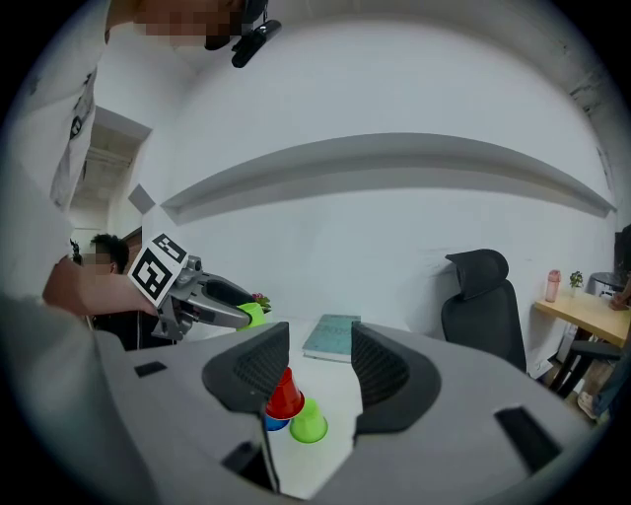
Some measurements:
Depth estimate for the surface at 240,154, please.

about 53.9 cm

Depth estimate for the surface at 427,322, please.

about 54.4 cm

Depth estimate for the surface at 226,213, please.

about 76.0 cm

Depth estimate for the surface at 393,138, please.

about 42.7 cm

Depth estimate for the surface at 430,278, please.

about 53.6 cm

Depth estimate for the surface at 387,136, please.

about 41.9 cm

